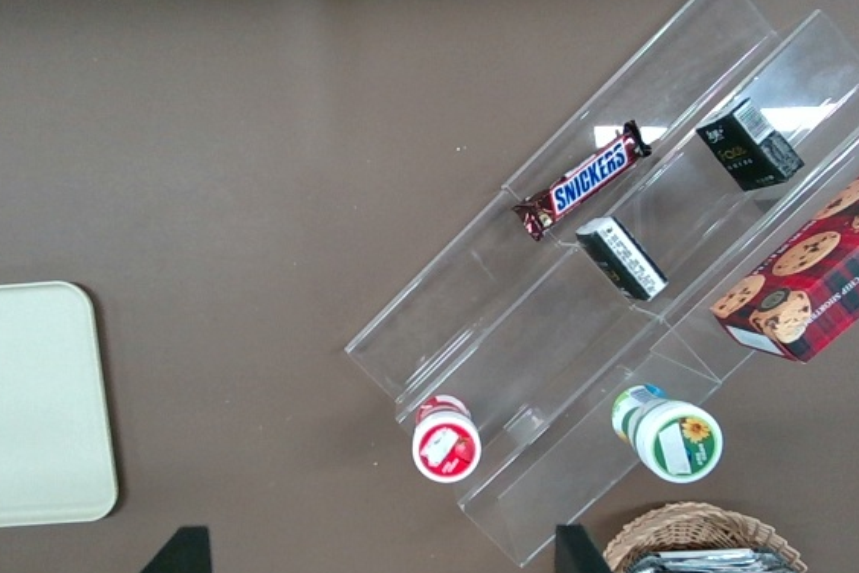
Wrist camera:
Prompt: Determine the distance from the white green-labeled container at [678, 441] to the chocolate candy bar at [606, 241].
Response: Approx. 16.0 cm

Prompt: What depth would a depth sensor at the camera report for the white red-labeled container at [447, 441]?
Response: Approx. 43.4 cm

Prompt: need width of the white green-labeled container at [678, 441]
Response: Approx. 4.8 cm

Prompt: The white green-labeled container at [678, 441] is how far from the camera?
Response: Approx. 38.3 cm

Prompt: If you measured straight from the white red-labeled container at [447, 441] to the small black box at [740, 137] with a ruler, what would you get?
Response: Approx. 31.5 cm

